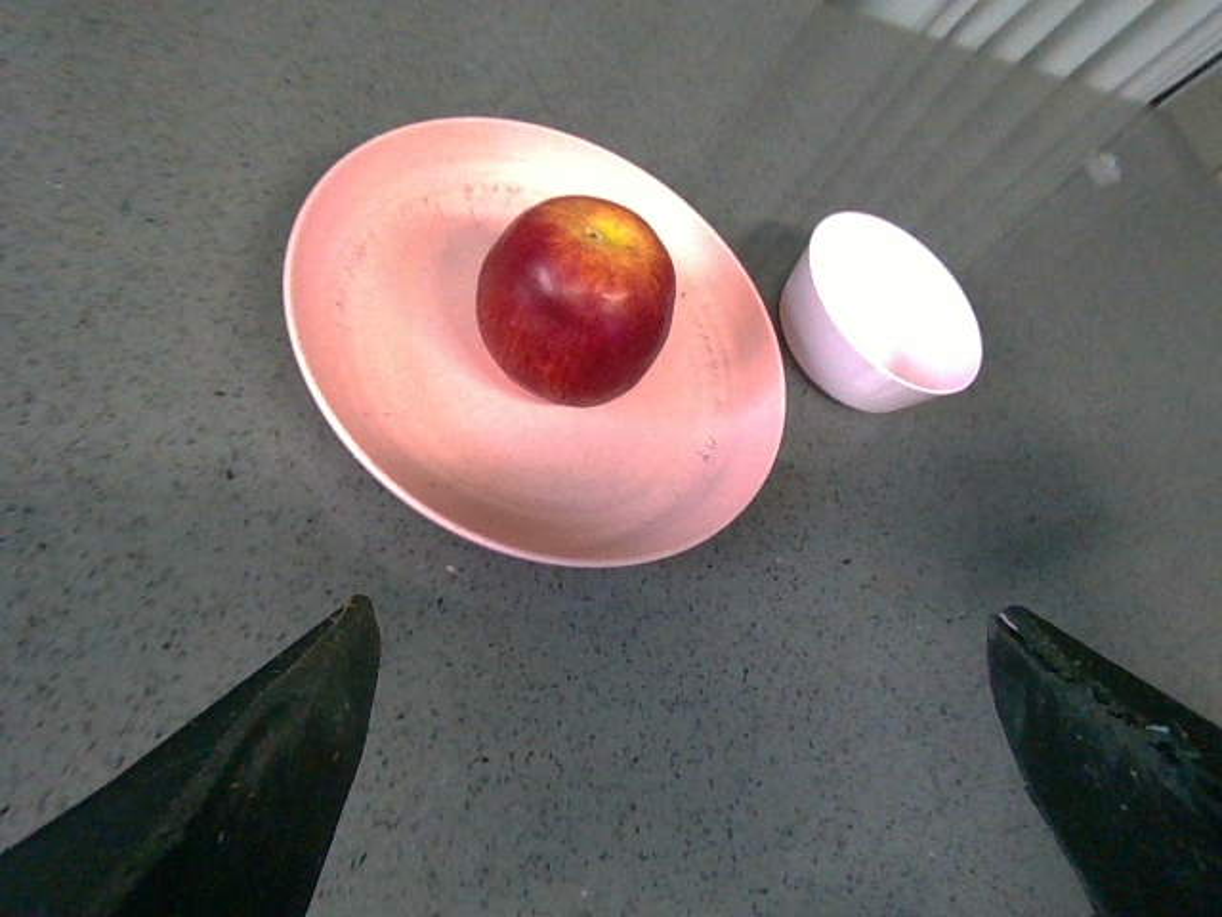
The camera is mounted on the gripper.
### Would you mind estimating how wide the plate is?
The plate measures 0.212 metres across.

